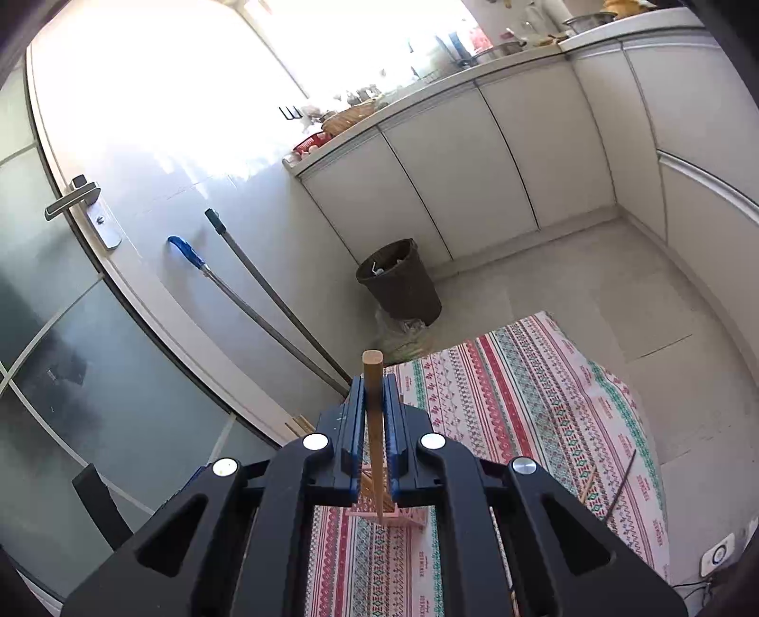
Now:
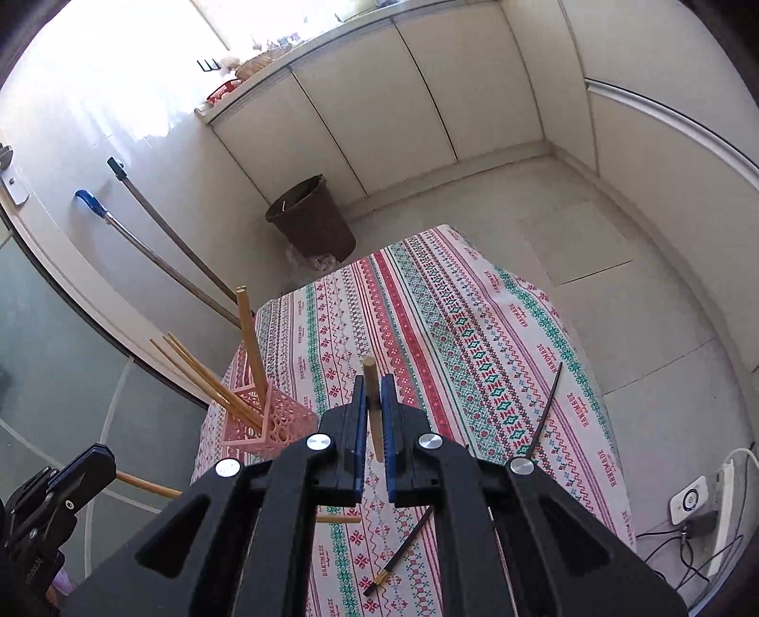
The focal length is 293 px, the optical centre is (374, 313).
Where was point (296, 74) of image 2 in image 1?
[385, 134]
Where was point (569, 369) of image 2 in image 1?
[640, 454]
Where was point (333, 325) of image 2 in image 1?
[444, 406]
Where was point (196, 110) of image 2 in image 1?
[283, 161]
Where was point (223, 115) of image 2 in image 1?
[312, 169]
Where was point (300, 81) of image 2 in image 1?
[389, 141]
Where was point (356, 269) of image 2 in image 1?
[462, 352]
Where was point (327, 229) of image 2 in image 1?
[417, 293]
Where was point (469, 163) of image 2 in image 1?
[549, 230]
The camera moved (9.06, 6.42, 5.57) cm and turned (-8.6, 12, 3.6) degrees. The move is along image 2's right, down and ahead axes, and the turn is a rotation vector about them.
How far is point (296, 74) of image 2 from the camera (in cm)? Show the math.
In image 1: (385, 134)
Lens distortion: too large to triangulate
Depth by eye ≈ 75.8 cm
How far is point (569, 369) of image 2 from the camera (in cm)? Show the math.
In image 1: (640, 454)
Lens distortion: too large to triangulate
Depth by eye ≈ 26.3 cm
